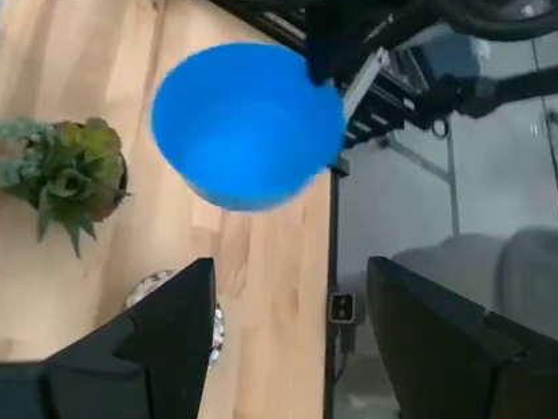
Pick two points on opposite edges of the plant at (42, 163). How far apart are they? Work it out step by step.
Actual span ~ 10.7 cm
Edge pixels: (9, 193), (93, 118)
Apparent span = sqrt((93 - 9)**2 + (193 - 118)**2) = 113 px
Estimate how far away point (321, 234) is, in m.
0.69
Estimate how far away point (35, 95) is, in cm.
47.4
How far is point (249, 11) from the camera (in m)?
0.68
